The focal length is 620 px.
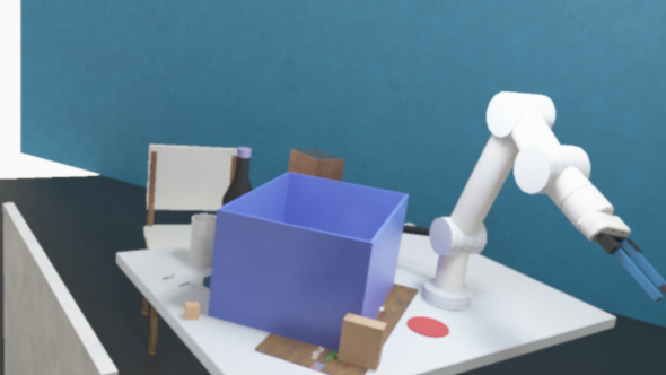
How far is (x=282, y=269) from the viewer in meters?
1.15

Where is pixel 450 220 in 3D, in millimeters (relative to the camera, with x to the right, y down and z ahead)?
(256, 73, 1379)

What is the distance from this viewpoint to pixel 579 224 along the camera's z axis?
1.03 meters

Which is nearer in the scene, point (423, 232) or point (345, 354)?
point (345, 354)

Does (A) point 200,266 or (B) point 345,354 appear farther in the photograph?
(A) point 200,266

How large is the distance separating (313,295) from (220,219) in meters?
0.22

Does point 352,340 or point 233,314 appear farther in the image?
point 233,314

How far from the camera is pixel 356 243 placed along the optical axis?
109.6cm

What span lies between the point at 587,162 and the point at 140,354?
214.8cm

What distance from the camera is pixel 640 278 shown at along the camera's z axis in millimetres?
962

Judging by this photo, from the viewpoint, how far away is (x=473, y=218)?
4.418 feet

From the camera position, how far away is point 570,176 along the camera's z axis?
1.08 m

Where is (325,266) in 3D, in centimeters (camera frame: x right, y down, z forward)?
(-1.4, 14.1, 112.0)

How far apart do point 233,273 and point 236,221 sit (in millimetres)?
104

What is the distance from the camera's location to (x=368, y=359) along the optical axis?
1098mm

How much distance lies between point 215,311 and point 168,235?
1694 mm

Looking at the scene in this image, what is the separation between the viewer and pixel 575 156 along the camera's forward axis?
110.5 centimetres
